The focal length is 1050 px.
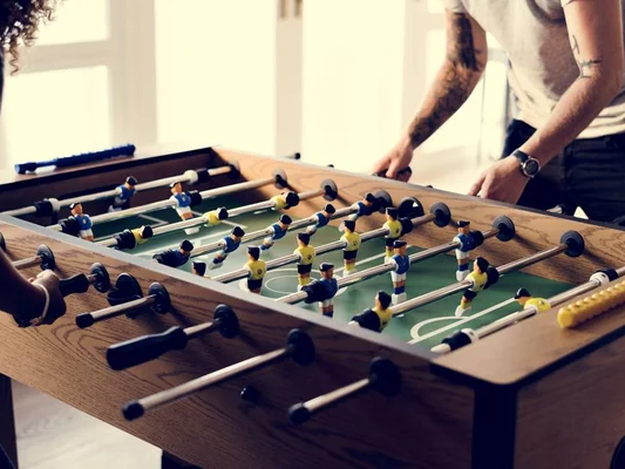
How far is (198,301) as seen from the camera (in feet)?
5.38

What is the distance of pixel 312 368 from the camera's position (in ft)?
4.93

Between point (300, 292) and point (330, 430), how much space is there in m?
0.32

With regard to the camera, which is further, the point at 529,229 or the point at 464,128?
the point at 464,128

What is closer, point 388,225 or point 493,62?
point 388,225

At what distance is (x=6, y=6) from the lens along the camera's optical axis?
164cm

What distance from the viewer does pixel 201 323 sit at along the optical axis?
165 cm

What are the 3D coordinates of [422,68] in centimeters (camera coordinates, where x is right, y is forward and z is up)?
(61, 578, 92)

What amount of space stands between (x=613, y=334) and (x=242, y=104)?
3.49 metres

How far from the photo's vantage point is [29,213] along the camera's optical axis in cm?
231

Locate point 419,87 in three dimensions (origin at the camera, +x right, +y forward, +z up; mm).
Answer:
(594, 5816, 819)

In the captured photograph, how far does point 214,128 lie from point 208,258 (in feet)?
8.36

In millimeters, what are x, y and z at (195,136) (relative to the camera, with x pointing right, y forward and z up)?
(-510, 4555, 426)

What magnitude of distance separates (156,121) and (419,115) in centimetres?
173

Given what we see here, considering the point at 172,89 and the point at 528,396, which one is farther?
the point at 172,89

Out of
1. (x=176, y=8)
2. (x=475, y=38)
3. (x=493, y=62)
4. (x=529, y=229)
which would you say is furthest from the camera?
(x=493, y=62)

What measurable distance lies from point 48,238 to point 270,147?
2.94 m

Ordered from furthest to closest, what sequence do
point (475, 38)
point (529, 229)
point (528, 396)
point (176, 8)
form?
point (176, 8) → point (475, 38) → point (529, 229) → point (528, 396)

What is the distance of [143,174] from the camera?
8.57 feet

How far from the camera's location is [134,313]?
172 centimetres

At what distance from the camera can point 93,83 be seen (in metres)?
4.18

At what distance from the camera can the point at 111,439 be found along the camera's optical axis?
122 inches

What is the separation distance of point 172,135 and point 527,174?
8.21ft
